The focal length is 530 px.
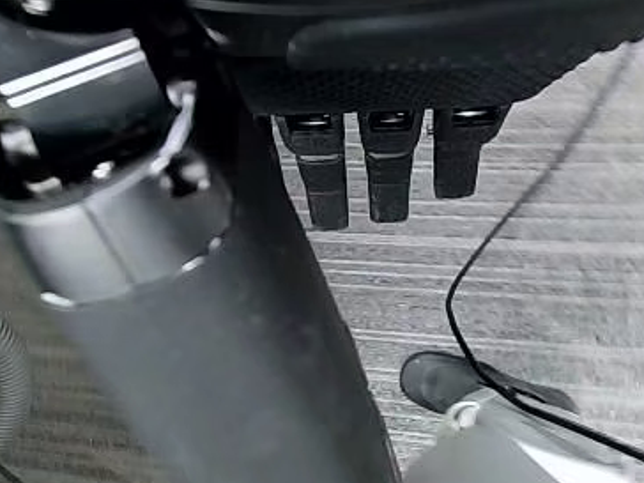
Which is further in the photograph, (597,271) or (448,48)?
(597,271)

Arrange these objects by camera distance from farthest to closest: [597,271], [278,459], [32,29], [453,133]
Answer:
[597,271] > [453,133] > [278,459] > [32,29]

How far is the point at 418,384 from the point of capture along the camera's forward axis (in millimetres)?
576

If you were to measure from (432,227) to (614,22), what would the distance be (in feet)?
1.775

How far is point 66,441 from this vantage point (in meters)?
0.696

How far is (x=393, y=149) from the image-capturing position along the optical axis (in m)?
0.150

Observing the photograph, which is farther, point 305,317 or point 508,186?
point 508,186

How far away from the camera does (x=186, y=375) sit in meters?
0.068

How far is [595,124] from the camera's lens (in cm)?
55.6

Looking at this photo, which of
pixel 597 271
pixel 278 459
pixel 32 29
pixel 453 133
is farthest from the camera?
pixel 597 271

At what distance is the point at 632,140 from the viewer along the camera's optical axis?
0.544 metres

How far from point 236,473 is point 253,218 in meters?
0.040

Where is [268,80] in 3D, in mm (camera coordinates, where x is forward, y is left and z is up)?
(77, 7, 22)

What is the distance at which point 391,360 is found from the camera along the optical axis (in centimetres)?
58.9

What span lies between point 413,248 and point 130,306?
21.59 inches

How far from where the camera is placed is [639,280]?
52.8cm

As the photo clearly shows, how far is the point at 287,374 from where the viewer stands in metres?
0.073

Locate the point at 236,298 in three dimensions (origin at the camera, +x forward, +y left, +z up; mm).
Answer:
(66, 11, -7)

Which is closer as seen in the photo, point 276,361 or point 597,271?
point 276,361

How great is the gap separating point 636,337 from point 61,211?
0.592m

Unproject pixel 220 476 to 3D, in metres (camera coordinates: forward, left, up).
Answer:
(0.077, 0.015, -0.035)

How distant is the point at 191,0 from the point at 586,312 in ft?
1.873

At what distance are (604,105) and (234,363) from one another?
595mm
